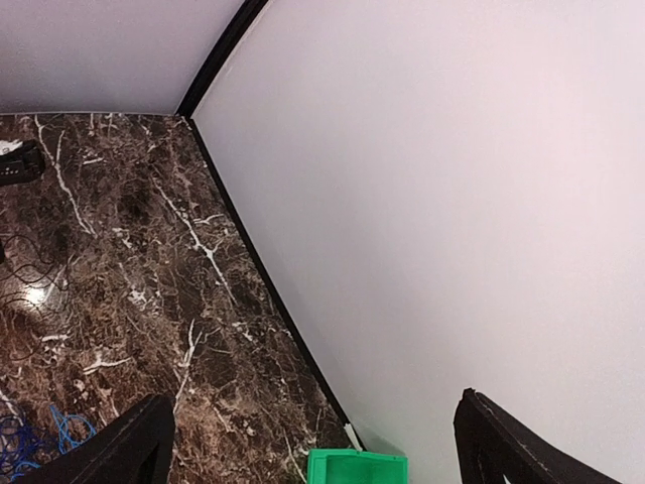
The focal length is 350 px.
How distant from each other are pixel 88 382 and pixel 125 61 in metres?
0.583

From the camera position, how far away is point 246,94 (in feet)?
2.136

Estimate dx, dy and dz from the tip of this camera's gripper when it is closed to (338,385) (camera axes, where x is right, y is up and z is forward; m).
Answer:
(0.047, -0.219, 0.525)

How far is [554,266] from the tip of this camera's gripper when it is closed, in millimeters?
407

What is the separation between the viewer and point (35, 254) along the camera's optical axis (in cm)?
38.0

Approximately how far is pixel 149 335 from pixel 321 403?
32.1 cm

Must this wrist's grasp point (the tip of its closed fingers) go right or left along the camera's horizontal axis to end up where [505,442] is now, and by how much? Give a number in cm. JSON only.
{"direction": "right", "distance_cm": 4.7}

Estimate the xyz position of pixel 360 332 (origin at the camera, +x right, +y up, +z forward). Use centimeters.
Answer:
(8.0, -15.1, 56.8)

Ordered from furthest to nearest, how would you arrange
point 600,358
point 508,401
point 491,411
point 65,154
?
point 65,154 > point 508,401 > point 600,358 > point 491,411

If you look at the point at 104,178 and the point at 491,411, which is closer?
the point at 491,411

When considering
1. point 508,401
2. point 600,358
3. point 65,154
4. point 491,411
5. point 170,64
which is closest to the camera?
point 491,411

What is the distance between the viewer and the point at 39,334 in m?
0.338

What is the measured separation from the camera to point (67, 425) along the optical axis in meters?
0.305

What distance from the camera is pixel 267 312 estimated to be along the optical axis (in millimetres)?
609

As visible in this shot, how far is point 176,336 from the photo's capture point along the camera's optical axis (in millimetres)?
474

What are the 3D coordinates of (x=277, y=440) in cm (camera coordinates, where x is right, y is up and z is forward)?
(-5.6, -31.0, 48.2)

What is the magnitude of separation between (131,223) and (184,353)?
0.752ft

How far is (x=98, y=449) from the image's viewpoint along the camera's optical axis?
0.060 m

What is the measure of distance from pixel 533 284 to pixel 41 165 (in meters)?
0.561

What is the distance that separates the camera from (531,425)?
39.5cm

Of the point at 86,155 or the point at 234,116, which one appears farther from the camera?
the point at 234,116

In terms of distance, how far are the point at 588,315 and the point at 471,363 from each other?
7.28 inches

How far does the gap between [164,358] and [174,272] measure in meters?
0.144

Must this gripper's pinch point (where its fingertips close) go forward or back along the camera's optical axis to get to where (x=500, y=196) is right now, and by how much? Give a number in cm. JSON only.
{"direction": "forward", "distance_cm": 30.2}

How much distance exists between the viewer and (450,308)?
18.19 inches

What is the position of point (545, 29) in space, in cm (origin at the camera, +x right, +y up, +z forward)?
(29.3, 26.8, 30.9)

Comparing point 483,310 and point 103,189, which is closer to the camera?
point 483,310
